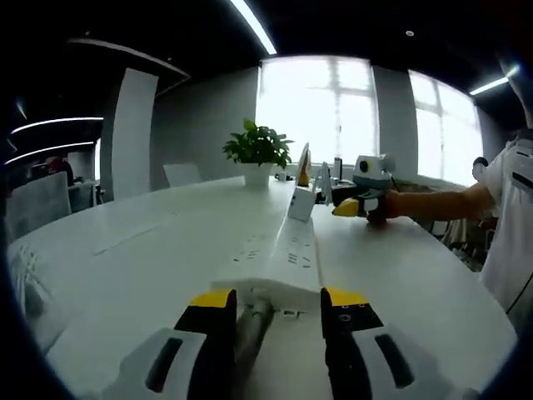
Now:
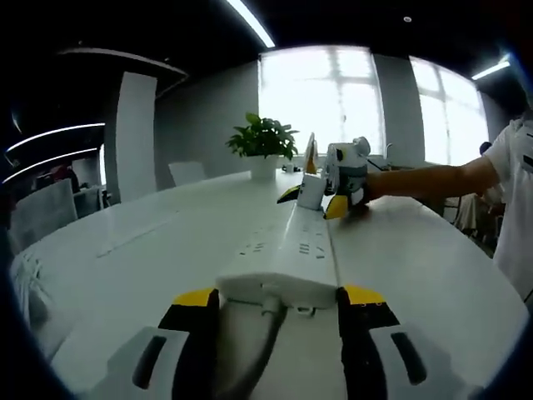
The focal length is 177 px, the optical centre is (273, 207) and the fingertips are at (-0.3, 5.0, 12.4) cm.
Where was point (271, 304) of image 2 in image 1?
[260, 307]
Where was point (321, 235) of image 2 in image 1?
[309, 246]
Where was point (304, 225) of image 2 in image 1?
[293, 236]
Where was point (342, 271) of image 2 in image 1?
[326, 280]
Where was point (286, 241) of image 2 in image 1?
[276, 250]
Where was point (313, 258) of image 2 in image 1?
[300, 267]
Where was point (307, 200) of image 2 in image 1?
[297, 212]
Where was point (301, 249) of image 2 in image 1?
[290, 258]
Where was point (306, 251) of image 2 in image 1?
[294, 260]
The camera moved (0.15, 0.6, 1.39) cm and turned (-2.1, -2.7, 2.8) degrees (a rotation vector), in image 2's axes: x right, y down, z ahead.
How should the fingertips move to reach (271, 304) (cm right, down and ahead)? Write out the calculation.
In image 1: (260, 307)
Lens distortion: too large to triangulate
Depth by eye ≈ 10.6 cm
Right of the camera ≈ -0.1 cm
Down from the camera ≈ 6.6 cm
From the fingertips = (right, down, depth) − fingertips = (-0.1, 6.6, 10.6) − (-0.3, 5.0, 12.4) = (0.2, 1.6, -1.8) cm
Between the fingers? maybe
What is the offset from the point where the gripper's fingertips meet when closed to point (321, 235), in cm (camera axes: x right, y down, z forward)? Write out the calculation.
In image 1: (309, 246)
Lens distortion: small
With the camera's turn undone = (309, 246) rotated by (2.1, 2.7, -2.8) degrees = (319, 238)
Parallax in y = 238 − 235 = 3 px, too small to triangulate
Depth by eye ≈ 18.4 cm
Right of the camera ≈ 5.3 cm
Down from the camera ≈ 3.0 cm
From the fingertips = (right, down, depth) − fingertips = (5.3, 3.0, 18.4) − (-0.3, 5.0, 12.4) = (5.6, -2.0, 6.0) cm
Between the fingers? no
